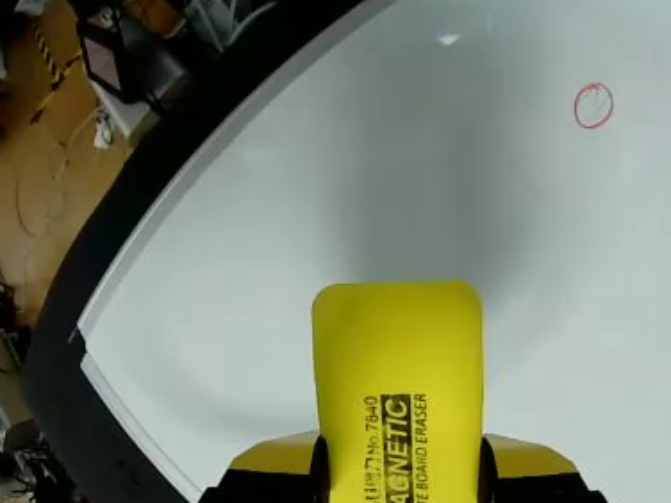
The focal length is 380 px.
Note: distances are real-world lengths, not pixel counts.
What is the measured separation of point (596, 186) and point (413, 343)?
0.173 metres

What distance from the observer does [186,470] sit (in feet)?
0.706

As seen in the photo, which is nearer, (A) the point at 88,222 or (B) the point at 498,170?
(B) the point at 498,170

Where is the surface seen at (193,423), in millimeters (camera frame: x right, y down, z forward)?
(-97, 109, 216)

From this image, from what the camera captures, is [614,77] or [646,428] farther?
[614,77]

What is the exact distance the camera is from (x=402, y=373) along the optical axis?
89 mm

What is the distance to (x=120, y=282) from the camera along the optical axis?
9.25 inches

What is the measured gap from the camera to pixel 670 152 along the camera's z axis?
17.0cm

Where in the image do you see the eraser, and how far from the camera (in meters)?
[395,409], 0.088 meters

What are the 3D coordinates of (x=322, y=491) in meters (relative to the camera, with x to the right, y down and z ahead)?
(-0.006, 0.059, 0.080)

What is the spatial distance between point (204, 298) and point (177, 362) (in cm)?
4.7

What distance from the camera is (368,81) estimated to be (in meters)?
0.212

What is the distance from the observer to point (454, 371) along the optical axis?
0.286 feet

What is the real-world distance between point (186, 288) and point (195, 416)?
0.082 meters

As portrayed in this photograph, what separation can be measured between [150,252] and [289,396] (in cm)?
13.0

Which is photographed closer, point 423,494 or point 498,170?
point 423,494

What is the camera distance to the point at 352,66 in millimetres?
215

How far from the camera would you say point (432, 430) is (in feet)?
0.277
